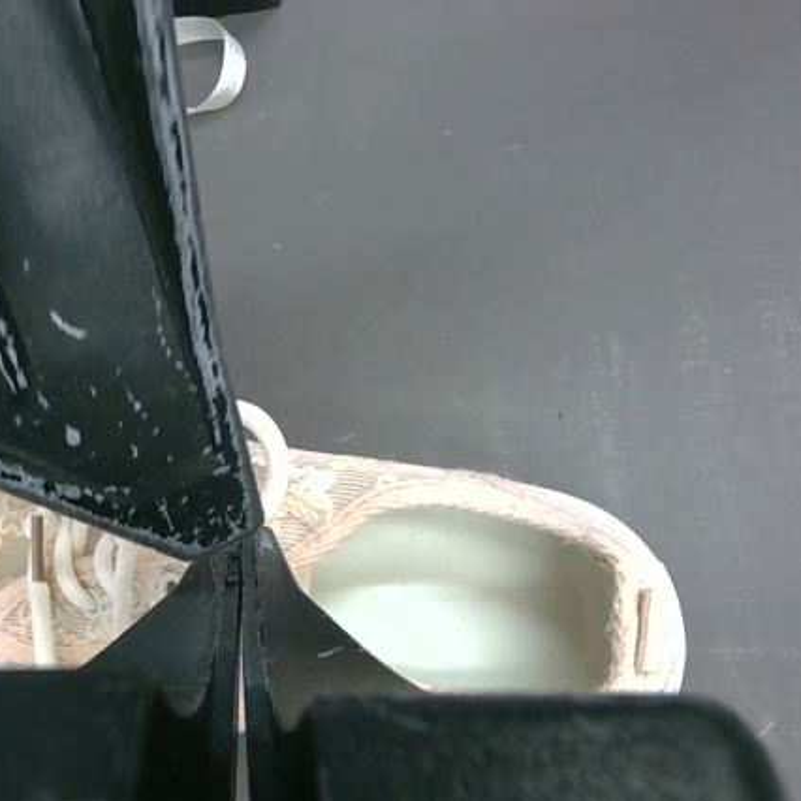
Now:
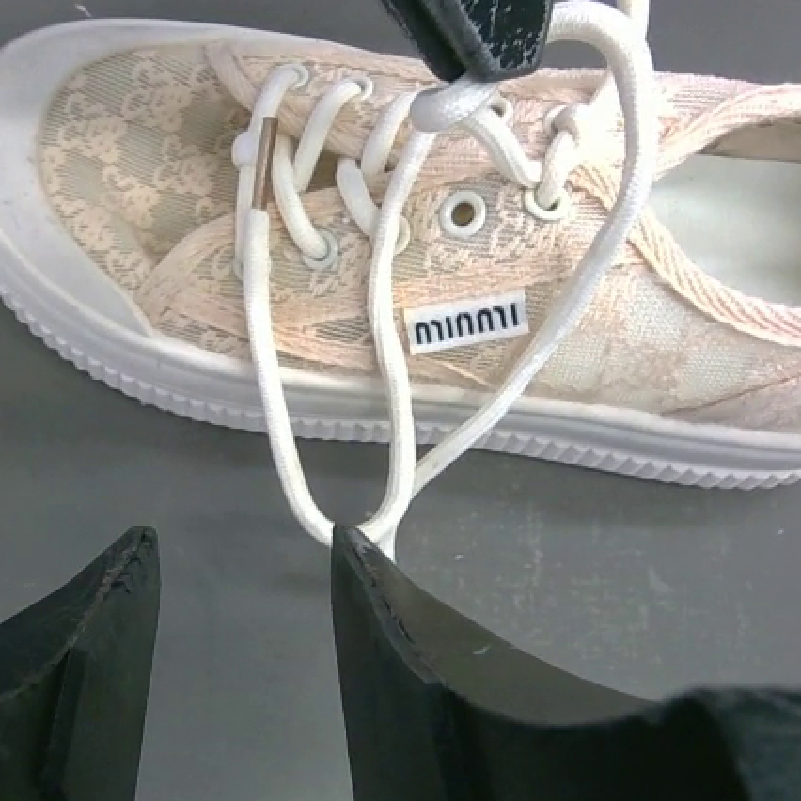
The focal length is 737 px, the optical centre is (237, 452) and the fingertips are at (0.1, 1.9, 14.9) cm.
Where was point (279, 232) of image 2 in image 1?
[59, 594]
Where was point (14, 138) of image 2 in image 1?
out of view
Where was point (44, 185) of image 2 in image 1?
out of view
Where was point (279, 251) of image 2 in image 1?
[63, 606]
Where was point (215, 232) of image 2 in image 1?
[18, 588]
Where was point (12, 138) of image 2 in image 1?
out of view
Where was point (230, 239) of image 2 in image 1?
[28, 596]
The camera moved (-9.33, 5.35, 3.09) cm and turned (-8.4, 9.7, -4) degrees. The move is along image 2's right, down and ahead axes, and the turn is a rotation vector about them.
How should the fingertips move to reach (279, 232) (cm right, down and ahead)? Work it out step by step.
In image 1: (59, 594)
Lens distortion: small
Corrected for the turn = (59, 594) rotated by (8.4, -9.7, 4) degrees = (-82, 471)
Shift in x = -82 - 279 = -361 px
Pixels from centre = -82 - 237 = -319 px
Depth = (focal length * move right - pixels from centre * move ahead) / shift = (737 * (-9.33) - (-319) * 3.09) / (-361) = (-6876.21 - (-985.71)) / (-361) = -5890.5 / (-361) = 16.3 cm
Right of the camera = (x - centre x) * depth / focal length = (279 - 237) * 16.3 / 737 = 0.9 cm
Down from the camera = (y - centre y) * depth / focal length = (232 - 452) * 16.3 / 737 = -4.9 cm
From the fingertips = (right, down, depth) - fingertips = (0.9, -4.9, 16.3) - (0.1, 1.9, 14.9) = (0.8, -6.8, 1.4) cm
Between the fingers? no
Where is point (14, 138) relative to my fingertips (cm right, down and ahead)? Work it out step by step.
In image 1: out of view, so can't triangulate
Depth by eye: about 17.3 cm
Right of the camera = (x - centre x) * depth / focal length = (14 - 237) * 17.3 / 737 = -5.2 cm
Down from the camera = (y - centre y) * depth / focal length = (138 - 452) * 17.3 / 737 = -7.4 cm
From the fingertips = (right, down, depth) - fingertips = (-5.2, -7.4, 17.3) - (0.1, 1.9, 14.9) = (-5.3, -9.3, 2.4) cm
Between the fingers? no
